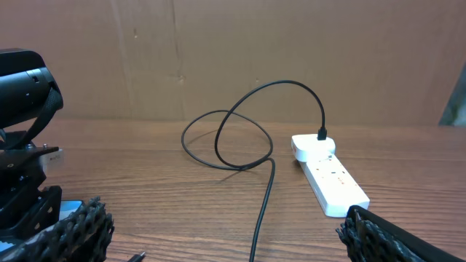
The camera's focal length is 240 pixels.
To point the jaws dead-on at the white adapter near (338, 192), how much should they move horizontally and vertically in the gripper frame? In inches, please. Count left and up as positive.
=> [-6.1, -6.0]
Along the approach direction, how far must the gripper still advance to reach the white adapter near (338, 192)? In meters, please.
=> 0.200
